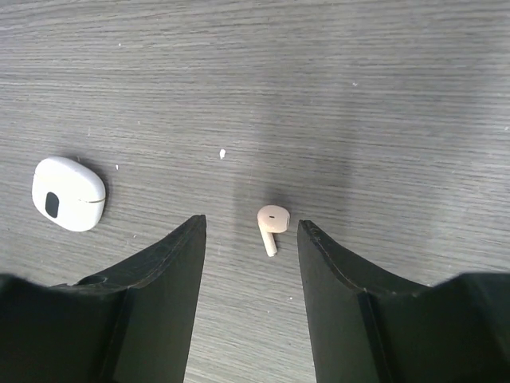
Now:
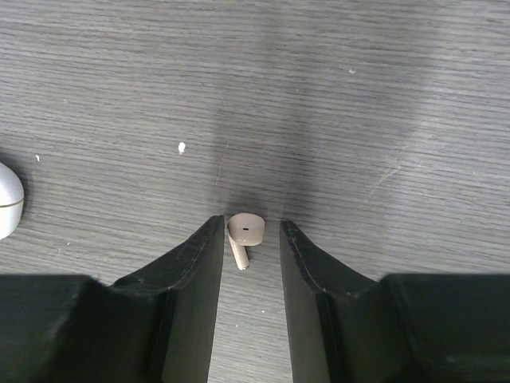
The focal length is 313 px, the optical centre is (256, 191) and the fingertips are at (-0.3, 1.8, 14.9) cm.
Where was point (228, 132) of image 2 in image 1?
[258, 139]
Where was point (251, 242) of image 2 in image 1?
[278, 229]
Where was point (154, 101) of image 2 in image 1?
[202, 118]
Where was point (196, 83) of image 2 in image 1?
[233, 102]
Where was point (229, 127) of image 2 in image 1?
[259, 135]
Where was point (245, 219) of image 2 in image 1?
[271, 209]
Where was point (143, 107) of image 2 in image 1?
[194, 123]
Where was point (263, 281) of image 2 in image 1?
[290, 269]
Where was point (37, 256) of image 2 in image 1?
[111, 247]
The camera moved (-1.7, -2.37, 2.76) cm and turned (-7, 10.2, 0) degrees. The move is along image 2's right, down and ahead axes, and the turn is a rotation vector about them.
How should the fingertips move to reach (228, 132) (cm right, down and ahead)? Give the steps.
Same point in image 1: (258, 139)
Lens distortion: small
With the camera's turn undone = (258, 139) rotated by (7, -10.2, 0) degrees = (201, 97)
Parallax in y = 97 - 132 = -35 px
Pixels from centre = 97 - 191 = -94 px
Depth = (focal length · move down - pixels from centre · move ahead) / parallax = (313 · (-2.37) - (-94) · 2.76) / (-35) = (-741.81 - (-259.44)) / (-35) = -482.37 / (-35) = 13.8 cm
Right of the camera = (x - centre x) · depth / focal length = (228 - 256) · 13.8 / 313 = -1.2 cm
Down from the camera = (y - centre y) · depth / focal length = (132 - 191) · 13.8 / 313 = -2.6 cm
Offset = (right, down, depth) - fingertips = (-1.2, -2.6, 13.8) - (-0.3, 1.8, 14.9) = (-0.9, -4.4, -1.1) cm
Would closing now pinch that exact spot? no
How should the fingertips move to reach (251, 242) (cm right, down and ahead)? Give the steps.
Same point in image 1: (278, 229)
Lens distortion: small
With the camera's turn undone = (278, 229) rotated by (7, -10.2, 0) degrees = (222, 191)
Parallax in y = 191 - 242 = -51 px
Pixels from centre = 191 - 191 = 0 px
Depth = (focal length · move down - pixels from centre · move ahead) / parallax = (313 · (-2.37) - 0 · 2.76) / (-51) = (-741.81 - 0) / (-51) = -741.81 / (-51) = 14.5 cm
Right of the camera = (x - centre x) · depth / focal length = (251 - 256) · 14.5 / 313 = -0.2 cm
Down from the camera = (y - centre y) · depth / focal length = (242 - 191) · 14.5 / 313 = 2.4 cm
Offset = (right, down, depth) - fingertips = (-0.2, 2.4, 14.5) - (-0.3, 1.8, 14.9) = (0.1, 0.6, -0.4) cm
Would closing now pinch that exact spot? yes
